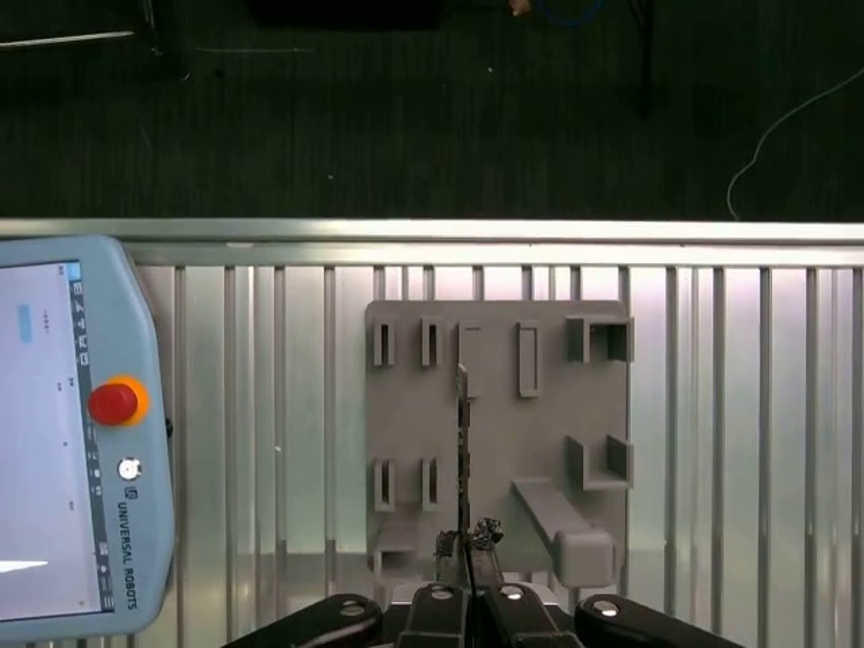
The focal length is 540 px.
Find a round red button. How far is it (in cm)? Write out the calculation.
Location: (112, 404)
Edge pixels: (113, 384), (113, 424)
Size in pixels = 424 - 384 = 40 px
True size ≈ 2.8 cm
Distance from the camera = focal length * true size / size in pixels = 540 * 2.8 / 40 = 37.8 cm
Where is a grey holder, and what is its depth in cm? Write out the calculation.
Location: (544, 361)
Edge pixels: (367, 444), (628, 444)
Size in pixels = 628 - 367 = 261 px
True size ≈ 19.8 cm
Distance from the camera = focal length * true size / size in pixels = 540 * 19.8 / 261 = 41.0 cm
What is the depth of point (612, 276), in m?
0.433
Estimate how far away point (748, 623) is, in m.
0.439
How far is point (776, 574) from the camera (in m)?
0.439
